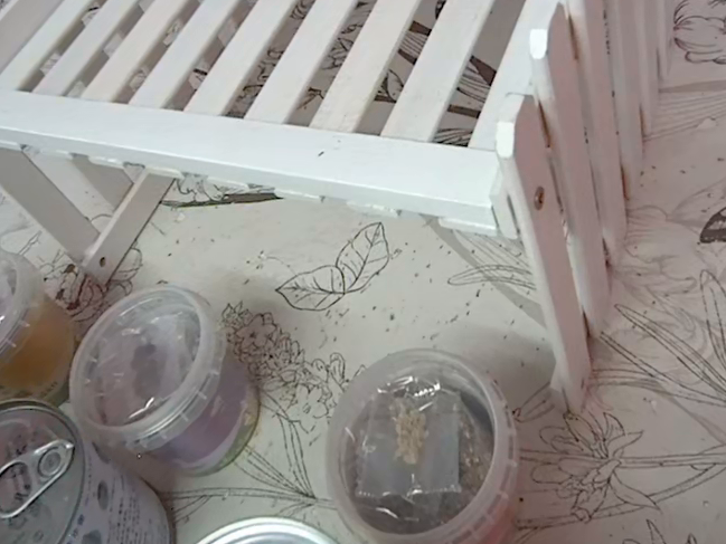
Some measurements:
Q: Which object lies further away from the lens, the spot at pixel [717, 416] or the spot at pixel [433, 191]?
A: the spot at pixel [717, 416]
Q: Taking depth into account, what's the distance between the spot at pixel [83, 505] and the spot at pixel [175, 191]?
A: 9.1in
Q: Tell me the distance from the viewpoint to the spot at pixel [175, 191].
A: 19.2in
Q: Looking at this photo, is the spot at pixel [297, 74] or the spot at pixel [479, 255] farther from where the picture was taken?
A: the spot at pixel [479, 255]
Q: please estimate depth for the spot at pixel [83, 505]
A: 11.7in
Q: Checking: how far is the spot at pixel [587, 268] from the spot at pixel [297, 74]?
A: 5.4in
Q: Measure how far the spot at pixel [433, 191] and the spot at pixel [479, 255] are from each other.
A: 6.4in
